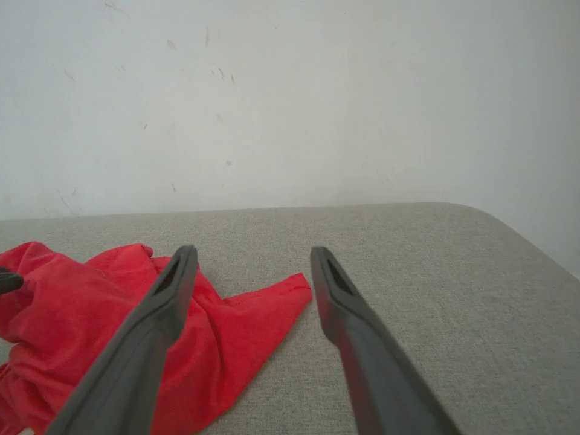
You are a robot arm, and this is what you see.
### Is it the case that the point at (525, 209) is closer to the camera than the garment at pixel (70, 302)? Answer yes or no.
no

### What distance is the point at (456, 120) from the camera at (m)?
0.571 m or so.

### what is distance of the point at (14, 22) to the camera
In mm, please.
That's 442 mm.

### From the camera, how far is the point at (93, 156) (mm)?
The point at (93, 156) sits about 568 mm away.

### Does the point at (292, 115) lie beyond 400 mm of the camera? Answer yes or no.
yes

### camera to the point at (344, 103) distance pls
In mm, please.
It's 544 mm away.

